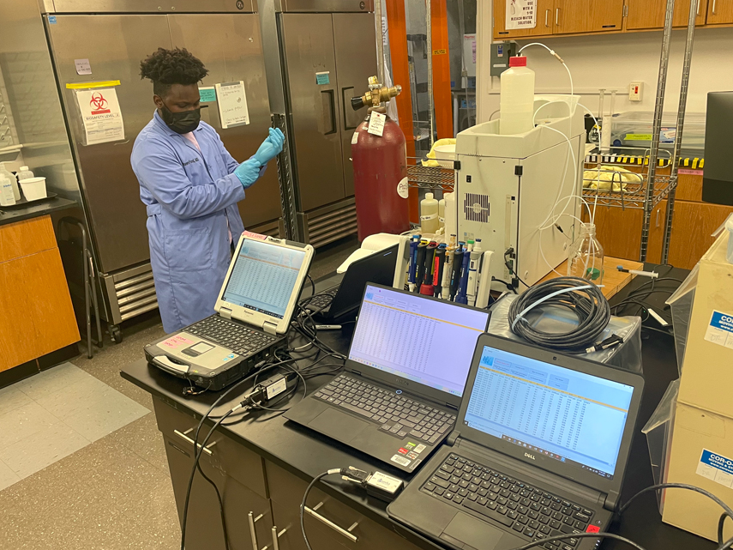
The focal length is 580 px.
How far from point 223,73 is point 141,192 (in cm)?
138

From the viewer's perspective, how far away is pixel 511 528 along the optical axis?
0.88m

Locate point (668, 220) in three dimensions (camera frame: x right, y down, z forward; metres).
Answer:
(1.21, -0.22, 2.31)

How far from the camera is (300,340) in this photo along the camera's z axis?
5.05 ft

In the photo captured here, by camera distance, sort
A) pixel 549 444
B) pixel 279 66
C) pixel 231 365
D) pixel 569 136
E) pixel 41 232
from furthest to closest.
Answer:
pixel 279 66, pixel 41 232, pixel 569 136, pixel 231 365, pixel 549 444

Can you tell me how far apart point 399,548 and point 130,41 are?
9.44 ft

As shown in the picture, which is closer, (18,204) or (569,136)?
(569,136)

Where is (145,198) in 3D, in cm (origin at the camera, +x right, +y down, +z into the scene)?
(-89, -31, 234)

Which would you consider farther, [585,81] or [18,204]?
[585,81]

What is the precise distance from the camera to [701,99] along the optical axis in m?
3.44

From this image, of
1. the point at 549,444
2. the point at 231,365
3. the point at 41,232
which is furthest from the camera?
the point at 41,232

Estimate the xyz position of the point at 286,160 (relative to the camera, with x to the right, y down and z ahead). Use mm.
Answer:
(-548, -785, 3976)

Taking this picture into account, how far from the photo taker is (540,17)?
3.62 m

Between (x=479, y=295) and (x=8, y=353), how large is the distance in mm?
2499

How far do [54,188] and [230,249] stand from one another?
1.31m

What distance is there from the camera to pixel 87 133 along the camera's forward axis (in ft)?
9.48

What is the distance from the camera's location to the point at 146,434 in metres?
2.50

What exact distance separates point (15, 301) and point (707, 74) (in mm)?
4012

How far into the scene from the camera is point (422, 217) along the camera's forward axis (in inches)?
78.9

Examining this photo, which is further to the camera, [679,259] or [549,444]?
[679,259]

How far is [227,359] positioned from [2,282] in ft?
6.66

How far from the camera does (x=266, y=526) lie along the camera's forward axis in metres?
1.36

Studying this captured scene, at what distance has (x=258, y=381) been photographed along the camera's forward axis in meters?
1.36
